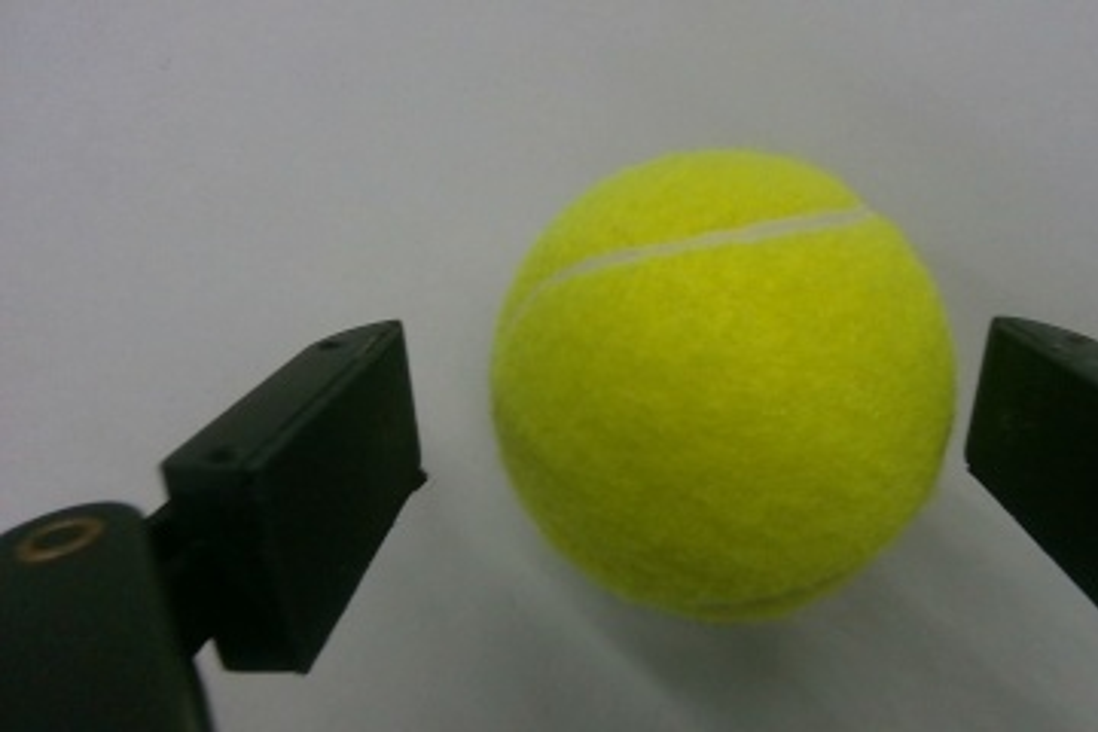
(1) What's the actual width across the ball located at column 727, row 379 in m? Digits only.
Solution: 0.06
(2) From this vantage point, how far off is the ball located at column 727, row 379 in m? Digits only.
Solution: 0.07
